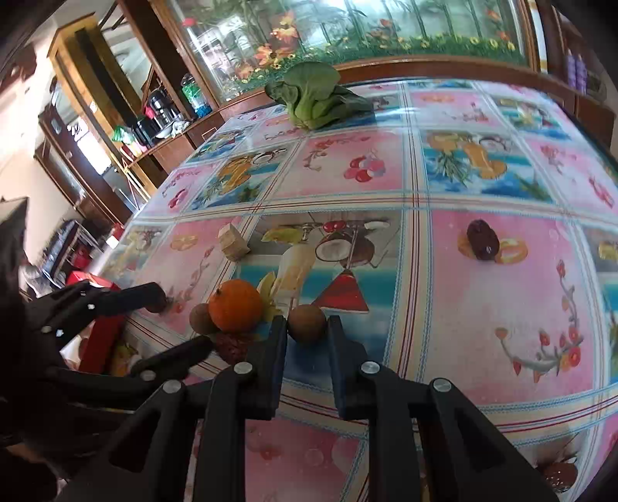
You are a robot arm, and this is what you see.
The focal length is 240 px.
### i need the depth for the red lychee at pixel x=231, y=344
Report lengths in centimeters. Leave out the unit.
13.2

### Say how far the brown longan-like fruit at pixel x=201, y=318 is from the orange at pixel x=235, y=306. Report lengths in centimeters. Leave out the unit.
3.4

### I'm trying to tell which is farther from the camera, the brown longan-like fruit at pixel x=201, y=318 or the dark date at pixel x=482, y=239.
brown longan-like fruit

### Estimate the camera's range to the orange at pixel x=235, y=306. Report lengths in centimeters. Leave out the unit.
12.8

### What distance separates the green bok choy at pixel x=315, y=96 from the camera, in centimeters? Leave out the unit.
26.5

### Say the depth of the surface at x=312, y=224. Report lengths in centimeters. Leave out the unit.
18.3

